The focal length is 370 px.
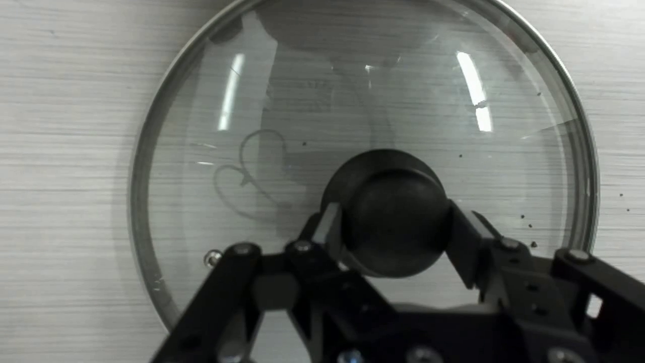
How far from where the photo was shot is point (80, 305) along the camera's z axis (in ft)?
0.647

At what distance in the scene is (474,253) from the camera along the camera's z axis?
0.430ft

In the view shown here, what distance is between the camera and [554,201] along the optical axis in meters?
0.214

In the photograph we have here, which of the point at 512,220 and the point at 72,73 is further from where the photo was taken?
the point at 512,220

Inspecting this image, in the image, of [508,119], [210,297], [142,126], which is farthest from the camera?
[508,119]

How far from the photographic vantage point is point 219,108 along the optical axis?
19.4cm

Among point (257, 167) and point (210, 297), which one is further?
point (257, 167)

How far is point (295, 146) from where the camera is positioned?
19.9cm

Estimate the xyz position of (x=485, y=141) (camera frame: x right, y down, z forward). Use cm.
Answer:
(9.0, -2.3, 20.8)

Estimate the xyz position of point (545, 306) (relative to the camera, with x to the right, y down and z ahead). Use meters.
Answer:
(0.051, 0.029, 0.085)

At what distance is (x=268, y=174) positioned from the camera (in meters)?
0.200

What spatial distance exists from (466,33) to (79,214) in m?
0.227

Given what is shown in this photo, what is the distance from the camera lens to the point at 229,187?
19.8 cm

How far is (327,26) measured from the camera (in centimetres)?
19.5

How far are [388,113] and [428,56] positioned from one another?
0.037 metres

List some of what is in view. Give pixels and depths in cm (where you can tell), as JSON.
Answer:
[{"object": "black knob", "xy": [395, 217], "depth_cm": 15.3}, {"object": "small metal-ringed vent", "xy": [212, 258]}]

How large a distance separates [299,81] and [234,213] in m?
0.079

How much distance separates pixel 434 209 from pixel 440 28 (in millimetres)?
106
